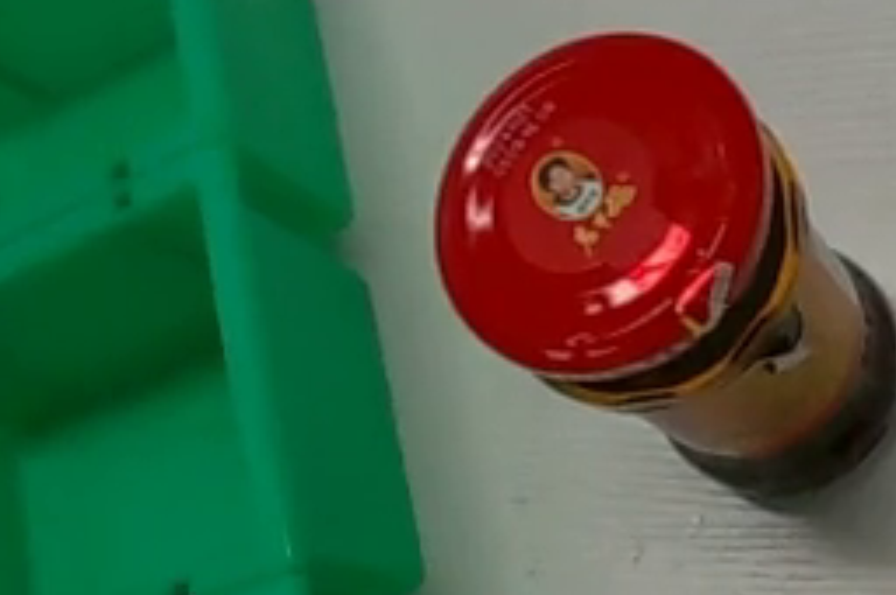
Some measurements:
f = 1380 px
| width of the red-lidded jar in scene | 0.060 m |
| closer to camera (the red-lidded jar vs the green tray at (110, 344)) | The red-lidded jar |
